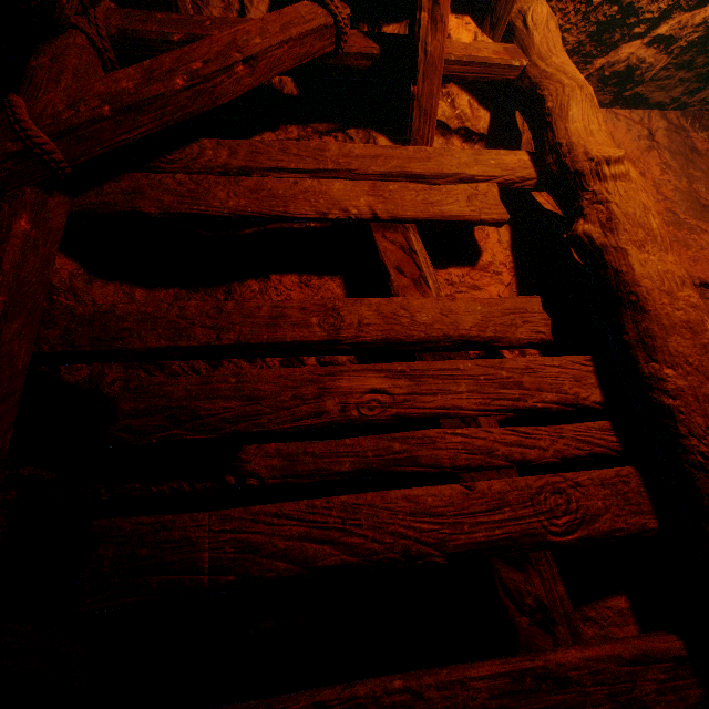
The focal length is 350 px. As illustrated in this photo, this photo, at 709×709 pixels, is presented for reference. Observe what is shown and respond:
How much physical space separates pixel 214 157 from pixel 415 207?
1041 mm

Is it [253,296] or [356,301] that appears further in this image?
[253,296]

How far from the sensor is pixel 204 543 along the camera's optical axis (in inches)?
45.1

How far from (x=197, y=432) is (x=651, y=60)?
13.8 ft

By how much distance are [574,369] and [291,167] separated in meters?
1.66

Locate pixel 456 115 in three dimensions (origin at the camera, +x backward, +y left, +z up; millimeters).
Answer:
(-2271, -657, 1530)

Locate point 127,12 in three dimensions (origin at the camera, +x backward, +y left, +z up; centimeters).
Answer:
(-186, 119, 179)

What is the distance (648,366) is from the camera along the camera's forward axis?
1385mm

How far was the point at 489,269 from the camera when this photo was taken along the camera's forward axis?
80.2 inches

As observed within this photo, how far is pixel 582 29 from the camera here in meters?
2.56

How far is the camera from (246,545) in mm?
1157

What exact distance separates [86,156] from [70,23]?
0.76 meters

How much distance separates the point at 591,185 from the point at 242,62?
5.60 feet

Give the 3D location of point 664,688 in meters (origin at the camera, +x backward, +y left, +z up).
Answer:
(-1.13, -0.99, -1.06)

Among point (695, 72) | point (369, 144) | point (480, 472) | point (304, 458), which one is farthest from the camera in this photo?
point (695, 72)

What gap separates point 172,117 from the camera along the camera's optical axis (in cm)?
155

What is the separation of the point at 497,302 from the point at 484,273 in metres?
0.47

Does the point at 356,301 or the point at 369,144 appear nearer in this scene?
the point at 356,301

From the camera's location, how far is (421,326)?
1536mm

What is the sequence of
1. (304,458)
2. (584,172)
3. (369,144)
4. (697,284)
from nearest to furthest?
(304,458), (584,172), (369,144), (697,284)

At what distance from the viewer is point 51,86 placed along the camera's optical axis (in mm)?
1552

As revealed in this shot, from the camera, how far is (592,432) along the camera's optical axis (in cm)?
146
